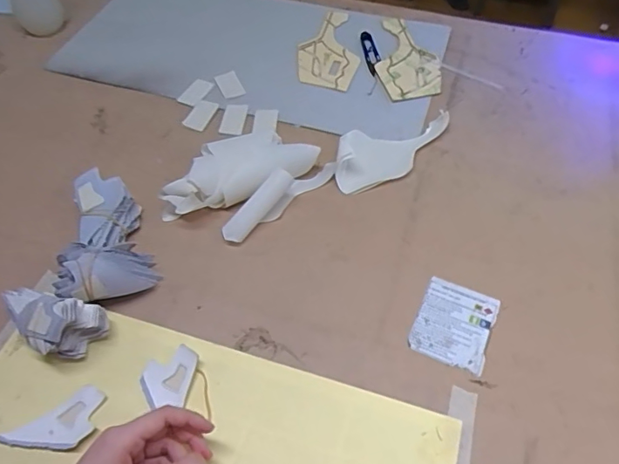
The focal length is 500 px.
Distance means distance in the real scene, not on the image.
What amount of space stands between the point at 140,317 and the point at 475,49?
0.617 metres

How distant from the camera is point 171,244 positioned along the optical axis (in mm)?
569

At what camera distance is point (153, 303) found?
0.526m

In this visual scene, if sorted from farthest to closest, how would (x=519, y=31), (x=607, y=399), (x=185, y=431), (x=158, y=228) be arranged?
(x=519, y=31), (x=158, y=228), (x=607, y=399), (x=185, y=431)

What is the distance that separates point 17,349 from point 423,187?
473mm

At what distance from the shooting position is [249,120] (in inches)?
26.91

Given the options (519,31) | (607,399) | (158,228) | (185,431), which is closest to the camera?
(185,431)

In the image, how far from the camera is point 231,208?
0.590m

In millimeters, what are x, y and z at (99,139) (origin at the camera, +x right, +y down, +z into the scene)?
(-280, -124, 675)

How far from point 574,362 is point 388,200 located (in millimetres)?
257

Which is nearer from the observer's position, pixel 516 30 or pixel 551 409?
pixel 551 409

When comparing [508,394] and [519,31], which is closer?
[508,394]

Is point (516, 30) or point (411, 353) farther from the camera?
point (516, 30)

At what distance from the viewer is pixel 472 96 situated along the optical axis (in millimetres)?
705

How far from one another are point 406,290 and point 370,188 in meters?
0.144

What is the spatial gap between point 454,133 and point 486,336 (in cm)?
28.3

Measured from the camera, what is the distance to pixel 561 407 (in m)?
0.460

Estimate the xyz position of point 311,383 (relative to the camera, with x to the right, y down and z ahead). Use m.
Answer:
(0.002, 0.143, 0.477)

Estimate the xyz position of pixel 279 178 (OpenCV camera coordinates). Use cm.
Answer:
(-3.5, -6.2, 58.8)

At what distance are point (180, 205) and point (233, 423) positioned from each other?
244 mm

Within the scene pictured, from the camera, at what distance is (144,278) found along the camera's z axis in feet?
1.711

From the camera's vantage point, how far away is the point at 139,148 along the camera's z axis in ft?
2.155

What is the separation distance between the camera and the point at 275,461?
0.434m
